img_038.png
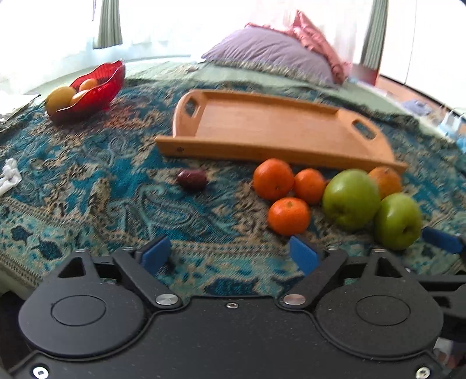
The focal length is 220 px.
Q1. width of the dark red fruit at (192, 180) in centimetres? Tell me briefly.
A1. Around 3.1 cm, I'd say.

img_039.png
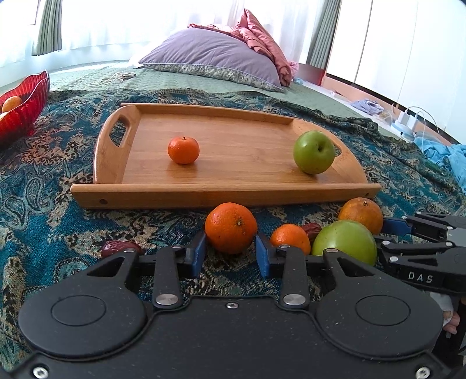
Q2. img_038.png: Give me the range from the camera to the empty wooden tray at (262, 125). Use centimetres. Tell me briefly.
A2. About 34.7 cm from the camera.

